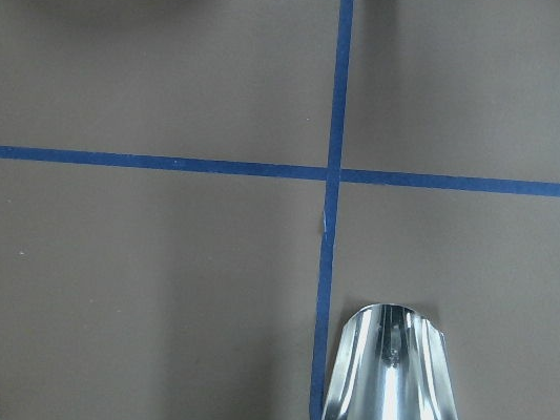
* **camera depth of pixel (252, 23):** 37.4 centimetres
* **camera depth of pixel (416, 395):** 33.7 centimetres
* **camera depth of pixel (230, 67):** 37.6 centimetres
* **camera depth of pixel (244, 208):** 37.5 centimetres
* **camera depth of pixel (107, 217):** 38.7 centimetres
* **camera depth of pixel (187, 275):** 37.9 centimetres
